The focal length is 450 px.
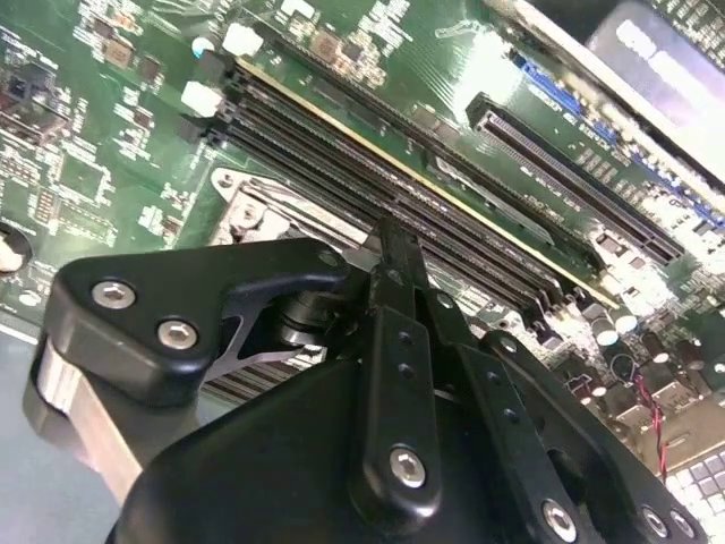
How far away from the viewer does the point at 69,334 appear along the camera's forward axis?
66mm

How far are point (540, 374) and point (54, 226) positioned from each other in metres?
0.185

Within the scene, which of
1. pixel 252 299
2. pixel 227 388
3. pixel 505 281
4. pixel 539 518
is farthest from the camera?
pixel 227 388

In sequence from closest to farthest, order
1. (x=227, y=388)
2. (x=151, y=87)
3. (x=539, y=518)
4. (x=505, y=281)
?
1. (x=539, y=518)
2. (x=151, y=87)
3. (x=505, y=281)
4. (x=227, y=388)

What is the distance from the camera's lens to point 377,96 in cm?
14.2

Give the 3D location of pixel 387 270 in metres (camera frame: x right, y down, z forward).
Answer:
(0.007, 0.000, 0.123)

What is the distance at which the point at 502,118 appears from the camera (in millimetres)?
135

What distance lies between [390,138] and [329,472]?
0.109 metres

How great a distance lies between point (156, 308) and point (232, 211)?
0.317 feet

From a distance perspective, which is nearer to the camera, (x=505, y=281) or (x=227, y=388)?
(x=505, y=281)

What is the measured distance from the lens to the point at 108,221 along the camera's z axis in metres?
0.175

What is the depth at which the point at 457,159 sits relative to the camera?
0.151 m

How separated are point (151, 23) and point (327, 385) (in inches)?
4.85

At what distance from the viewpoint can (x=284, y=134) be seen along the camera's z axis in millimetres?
147

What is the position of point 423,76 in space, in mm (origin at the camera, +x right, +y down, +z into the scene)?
(19, -60, 138)

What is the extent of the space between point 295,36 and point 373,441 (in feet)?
0.390

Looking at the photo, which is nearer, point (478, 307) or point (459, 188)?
point (459, 188)

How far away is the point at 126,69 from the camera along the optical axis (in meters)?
0.142

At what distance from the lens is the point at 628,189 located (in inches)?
6.09

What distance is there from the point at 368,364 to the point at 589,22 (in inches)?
2.58

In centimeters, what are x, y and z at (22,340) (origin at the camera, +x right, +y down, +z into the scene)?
(-15.7, 3.3, 20.5)

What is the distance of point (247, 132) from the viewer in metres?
0.147

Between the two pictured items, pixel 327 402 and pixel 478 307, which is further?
pixel 478 307
